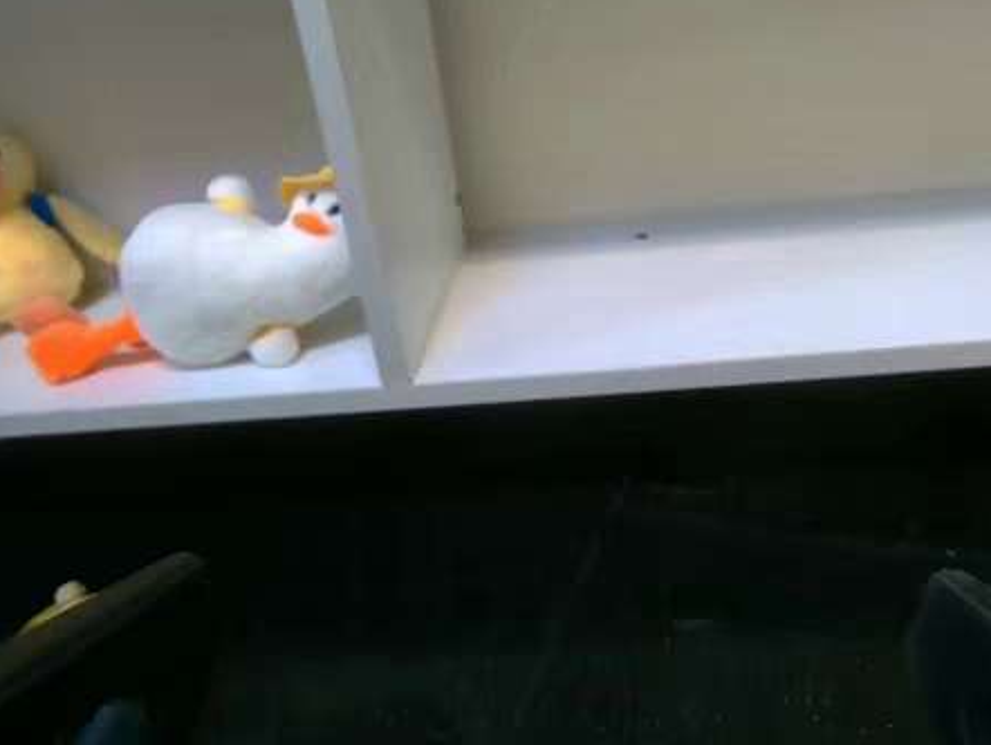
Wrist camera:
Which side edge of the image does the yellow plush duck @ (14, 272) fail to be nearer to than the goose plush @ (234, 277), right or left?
Right.
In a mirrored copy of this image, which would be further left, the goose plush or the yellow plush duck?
The goose plush.
